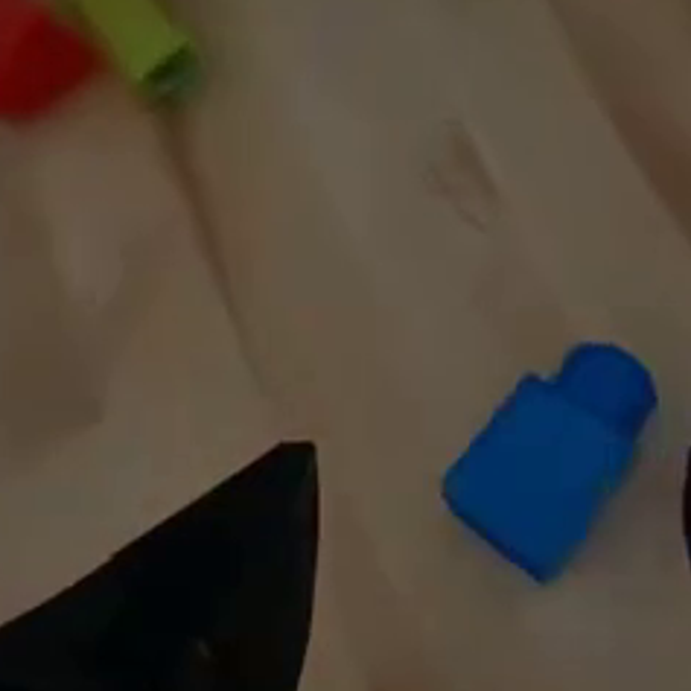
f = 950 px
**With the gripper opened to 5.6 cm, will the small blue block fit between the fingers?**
yes

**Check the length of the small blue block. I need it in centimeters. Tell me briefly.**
around 6.1 cm

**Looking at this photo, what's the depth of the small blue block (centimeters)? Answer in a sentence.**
It's roughly 23.4 cm from the lens.

